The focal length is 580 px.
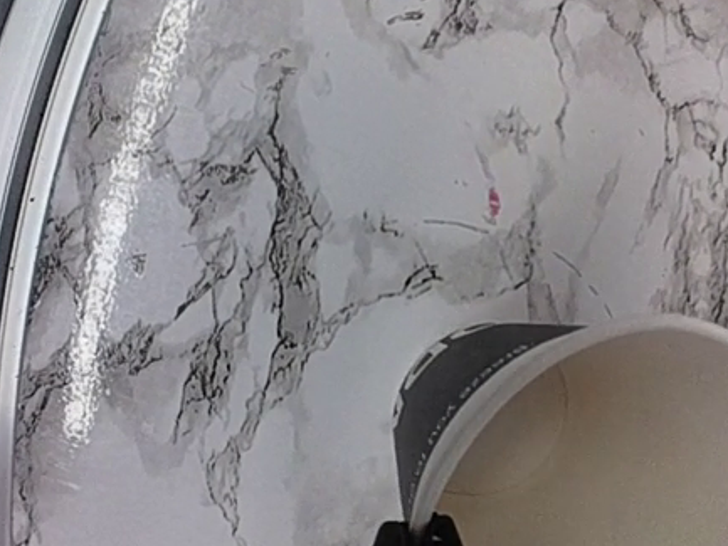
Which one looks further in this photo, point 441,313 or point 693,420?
point 441,313

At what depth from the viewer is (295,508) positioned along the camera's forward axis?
0.644 ft

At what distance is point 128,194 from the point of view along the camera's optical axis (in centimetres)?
17.8

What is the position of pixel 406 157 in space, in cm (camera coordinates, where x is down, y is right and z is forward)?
(-3.8, 1.4, 18.8)

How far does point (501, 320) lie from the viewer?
19.8cm

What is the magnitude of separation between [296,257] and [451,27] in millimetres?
94

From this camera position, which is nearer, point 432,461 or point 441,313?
point 432,461

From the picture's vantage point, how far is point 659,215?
20.1 centimetres

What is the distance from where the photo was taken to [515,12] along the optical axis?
187 mm

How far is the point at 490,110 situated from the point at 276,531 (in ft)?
0.551

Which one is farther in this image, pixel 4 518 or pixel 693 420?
pixel 4 518

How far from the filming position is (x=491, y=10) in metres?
0.186

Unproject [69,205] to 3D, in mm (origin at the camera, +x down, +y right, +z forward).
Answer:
(-22, -99, 176)

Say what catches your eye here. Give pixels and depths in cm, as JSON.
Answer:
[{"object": "open cup", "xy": [624, 499], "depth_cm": 13.6}]

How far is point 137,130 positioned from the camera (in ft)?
0.579

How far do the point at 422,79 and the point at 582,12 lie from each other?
6.9cm

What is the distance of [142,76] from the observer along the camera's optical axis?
0.573 ft

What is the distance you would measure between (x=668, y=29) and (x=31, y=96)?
0.240 m
